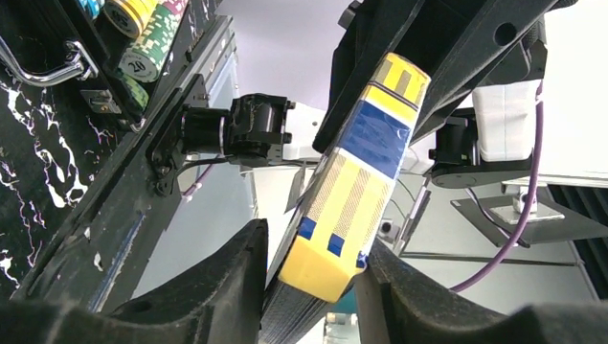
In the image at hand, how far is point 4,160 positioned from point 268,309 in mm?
251

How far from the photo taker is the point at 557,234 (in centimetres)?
78.3

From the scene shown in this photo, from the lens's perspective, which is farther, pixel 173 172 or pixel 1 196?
pixel 173 172

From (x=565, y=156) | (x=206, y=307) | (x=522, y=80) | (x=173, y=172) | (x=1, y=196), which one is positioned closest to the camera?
(x=206, y=307)

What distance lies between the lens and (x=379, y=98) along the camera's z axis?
0.143 m

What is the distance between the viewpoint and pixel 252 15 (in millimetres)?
762

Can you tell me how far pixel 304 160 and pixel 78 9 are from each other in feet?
1.016

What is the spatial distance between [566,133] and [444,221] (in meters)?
2.731

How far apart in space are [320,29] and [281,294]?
716 millimetres

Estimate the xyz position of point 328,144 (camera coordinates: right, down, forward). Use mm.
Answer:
(10, -11, 168)

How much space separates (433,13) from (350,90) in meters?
0.058

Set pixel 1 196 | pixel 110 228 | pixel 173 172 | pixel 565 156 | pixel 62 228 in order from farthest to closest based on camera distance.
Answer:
pixel 565 156 → pixel 173 172 → pixel 110 228 → pixel 62 228 → pixel 1 196

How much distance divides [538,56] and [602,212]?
135.58 inches

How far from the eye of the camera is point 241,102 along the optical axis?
53.5cm

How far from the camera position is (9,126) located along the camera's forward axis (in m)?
0.279

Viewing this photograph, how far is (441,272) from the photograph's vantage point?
3.207 m

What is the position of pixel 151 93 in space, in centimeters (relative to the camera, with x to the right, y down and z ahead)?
(-14.8, -7.6, 40.6)

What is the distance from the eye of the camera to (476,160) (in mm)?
513

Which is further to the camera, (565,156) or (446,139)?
(565,156)

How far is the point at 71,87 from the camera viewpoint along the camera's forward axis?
34.0cm

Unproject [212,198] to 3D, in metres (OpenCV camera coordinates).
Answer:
(-0.160, 0.047, 0.730)

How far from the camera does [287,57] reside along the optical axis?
0.808m

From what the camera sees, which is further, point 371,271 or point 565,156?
point 565,156
